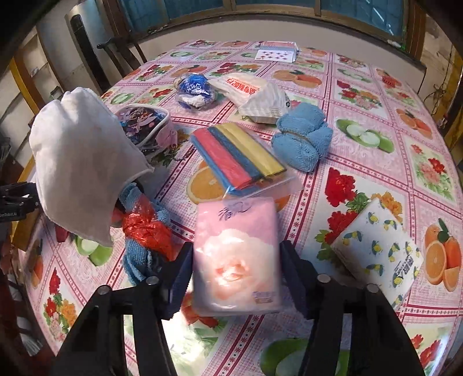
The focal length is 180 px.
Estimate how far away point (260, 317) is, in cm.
10.4
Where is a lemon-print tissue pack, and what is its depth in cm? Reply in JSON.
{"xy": [376, 249], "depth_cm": 8.9}
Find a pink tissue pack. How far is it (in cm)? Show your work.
Position in the image: (236, 254)
Edge pixels: (193, 258), (279, 255)
Size in the image = sqrt((279 - 193)**2 + (258 - 255)**2) = 86 px
True size ~ 5.3 cm
Depth = focal length * true size / size in the image = 180 * 5.3 / 86 = 11.1 cm
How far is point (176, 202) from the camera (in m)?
0.156
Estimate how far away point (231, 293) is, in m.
0.093
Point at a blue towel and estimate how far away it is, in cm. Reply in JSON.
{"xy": [303, 141], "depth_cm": 13.6}
